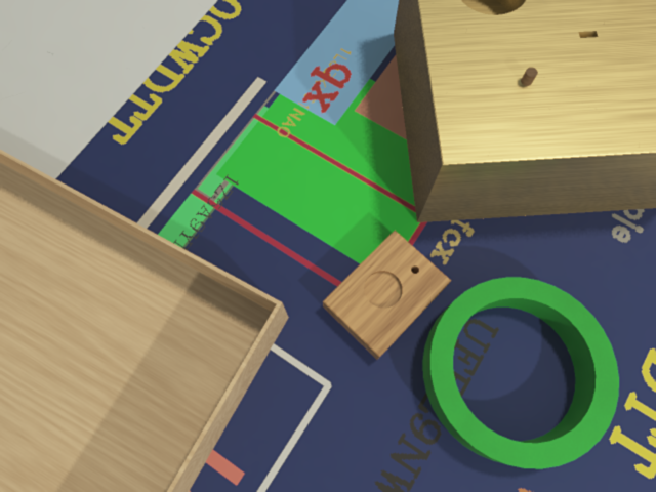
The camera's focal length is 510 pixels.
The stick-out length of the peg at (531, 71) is 7 mm.
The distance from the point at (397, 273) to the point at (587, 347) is 111 mm.
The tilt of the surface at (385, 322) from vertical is 90°.
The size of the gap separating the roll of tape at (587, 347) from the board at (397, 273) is 9 mm.
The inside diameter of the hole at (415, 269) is 5 mm.
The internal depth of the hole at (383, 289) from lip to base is 3 mm.
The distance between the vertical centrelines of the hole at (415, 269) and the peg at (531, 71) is 99 mm.
